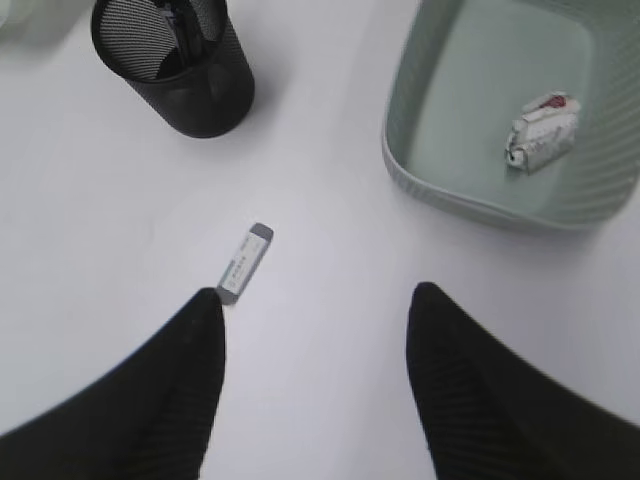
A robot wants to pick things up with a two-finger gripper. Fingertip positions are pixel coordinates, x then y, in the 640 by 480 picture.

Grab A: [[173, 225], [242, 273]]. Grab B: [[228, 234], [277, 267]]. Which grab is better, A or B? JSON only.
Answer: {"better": "B", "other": "finger_hits_object"}

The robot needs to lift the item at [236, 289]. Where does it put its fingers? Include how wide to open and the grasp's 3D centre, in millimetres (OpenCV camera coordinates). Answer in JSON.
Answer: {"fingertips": [[222, 251], [268, 276]], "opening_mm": 39, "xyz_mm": [-57, 31, 361]}

